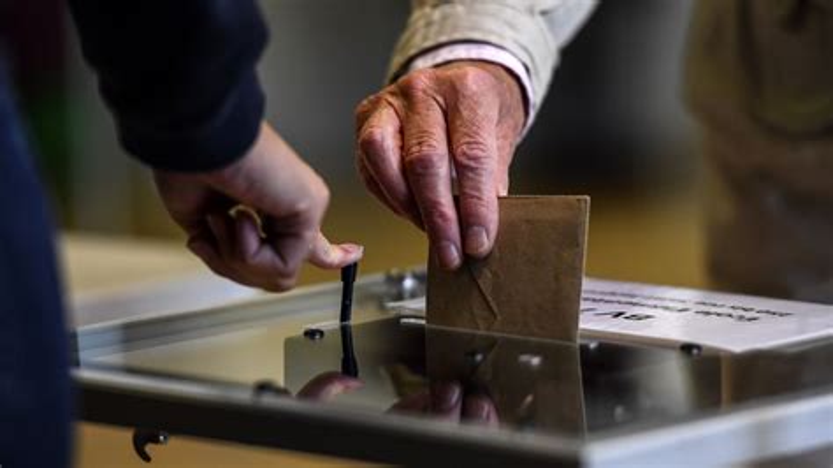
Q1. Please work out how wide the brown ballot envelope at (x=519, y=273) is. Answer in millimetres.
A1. 90 mm, roughly.

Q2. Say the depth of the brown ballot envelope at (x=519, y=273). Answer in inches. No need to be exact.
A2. Maybe 63 in.

